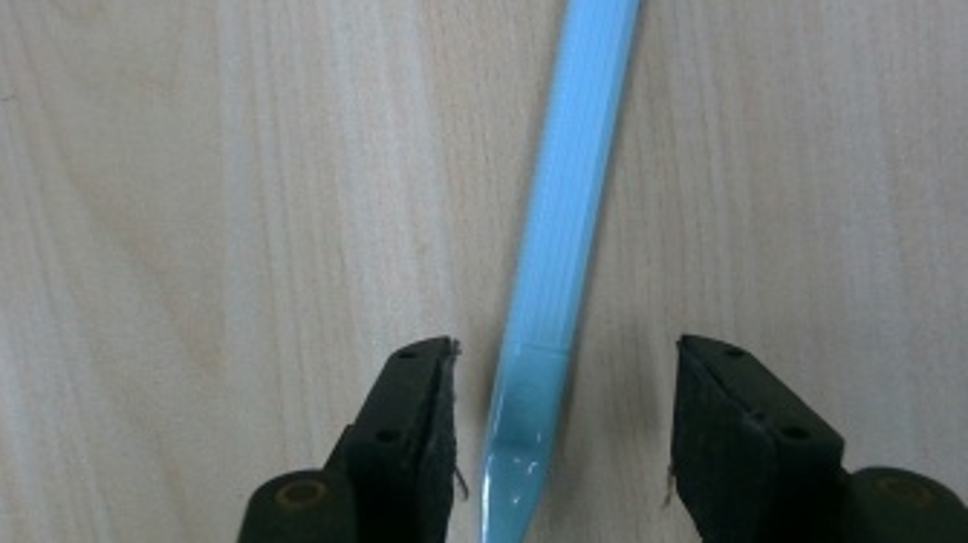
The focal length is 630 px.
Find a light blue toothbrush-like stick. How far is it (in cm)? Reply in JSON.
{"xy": [536, 397], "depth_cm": 11.9}
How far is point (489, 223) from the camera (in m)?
0.121
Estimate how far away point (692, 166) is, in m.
0.117
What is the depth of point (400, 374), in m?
0.089
